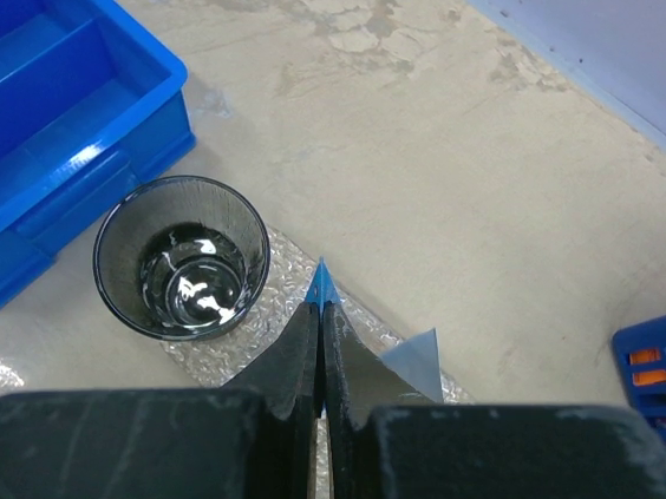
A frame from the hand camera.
The additional distance from the camera to pixel x=207, y=43, beyond pixel x=123, y=296, is 16.2 cm.
From the lens, pixel x=203, y=312 is about 29.8 cm away.
The estimated distance from pixel x=187, y=371 to pixel x=203, y=312 is 4.5 cm.
The vector from pixel x=57, y=1 to pixel x=276, y=162 has a length of 19.3 cm.
From pixel x=123, y=296 to pixel x=533, y=255 it is 30.6 cm.
The camera's distance to pixel x=276, y=162 comes out to 36.6 cm.
From where the picture was taken, pixel x=57, y=1 is about 33.1 cm away.
